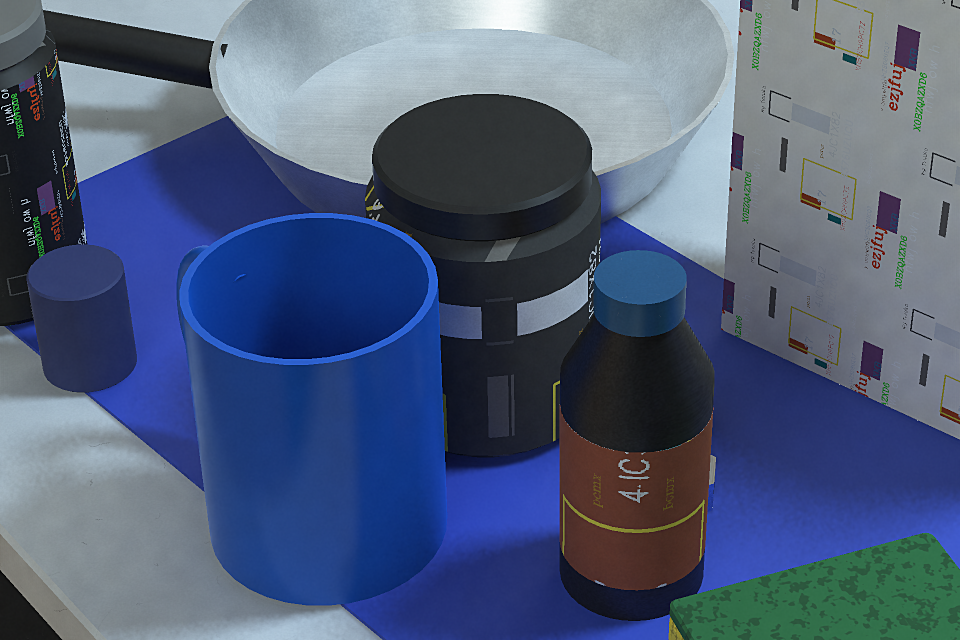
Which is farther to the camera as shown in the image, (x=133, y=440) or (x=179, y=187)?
(x=179, y=187)

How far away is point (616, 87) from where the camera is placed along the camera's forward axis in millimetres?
1032

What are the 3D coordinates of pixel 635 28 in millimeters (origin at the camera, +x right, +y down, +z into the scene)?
(76, -143, 1047)

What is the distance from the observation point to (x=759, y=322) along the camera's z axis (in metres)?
0.865

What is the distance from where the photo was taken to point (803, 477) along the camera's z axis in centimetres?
80.9

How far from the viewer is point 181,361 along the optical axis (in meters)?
0.874

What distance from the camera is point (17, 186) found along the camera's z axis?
853mm

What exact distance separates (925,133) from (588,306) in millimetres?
138

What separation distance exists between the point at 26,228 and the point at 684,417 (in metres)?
0.308

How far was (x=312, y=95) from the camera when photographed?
1.032 m

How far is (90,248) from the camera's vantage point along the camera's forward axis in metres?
0.857

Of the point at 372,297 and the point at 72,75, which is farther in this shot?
the point at 72,75

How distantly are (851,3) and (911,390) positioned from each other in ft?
0.525

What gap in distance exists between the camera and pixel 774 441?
32.51 inches

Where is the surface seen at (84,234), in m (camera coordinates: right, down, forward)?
(-0.167, -0.036, 0.905)

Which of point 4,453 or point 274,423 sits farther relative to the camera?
point 4,453

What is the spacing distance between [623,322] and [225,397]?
0.136m
